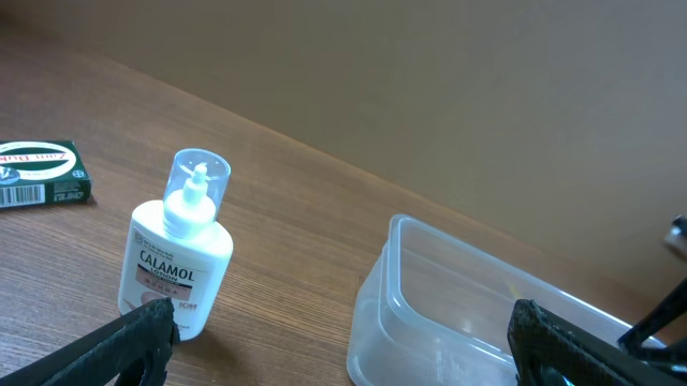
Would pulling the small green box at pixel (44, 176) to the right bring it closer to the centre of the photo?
Yes.

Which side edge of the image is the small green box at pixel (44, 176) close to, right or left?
Left.

